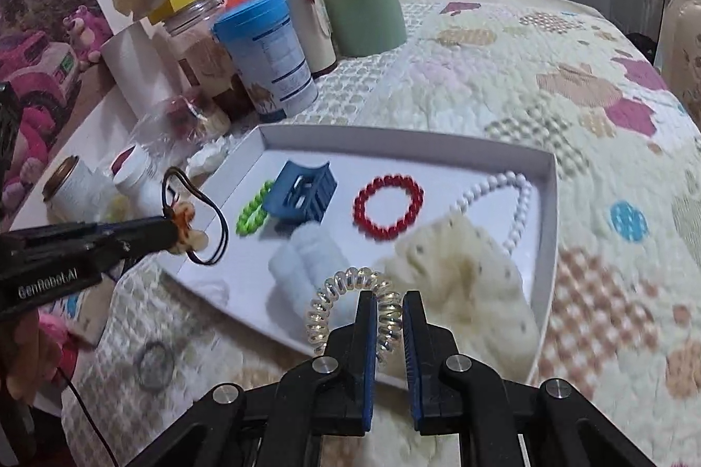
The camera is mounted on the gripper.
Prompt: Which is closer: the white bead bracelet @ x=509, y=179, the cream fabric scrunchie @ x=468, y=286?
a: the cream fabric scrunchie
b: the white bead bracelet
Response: a: the cream fabric scrunchie

